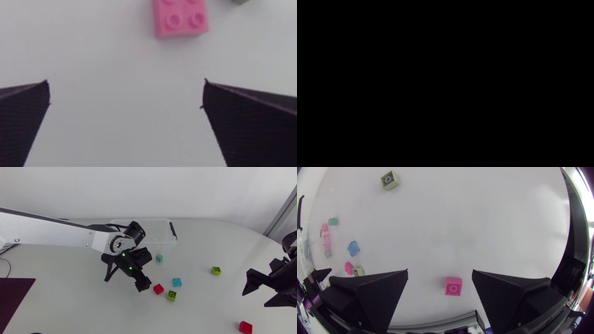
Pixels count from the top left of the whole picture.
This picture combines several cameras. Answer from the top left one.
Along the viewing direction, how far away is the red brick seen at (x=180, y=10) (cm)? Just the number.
15.6
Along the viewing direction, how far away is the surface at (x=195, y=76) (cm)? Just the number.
17.8
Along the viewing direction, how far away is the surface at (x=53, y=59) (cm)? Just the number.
16.3
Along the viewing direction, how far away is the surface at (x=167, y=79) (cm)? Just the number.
17.5
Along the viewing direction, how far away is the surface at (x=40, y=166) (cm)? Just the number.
16.4
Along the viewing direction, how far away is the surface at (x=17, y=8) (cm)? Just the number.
15.7
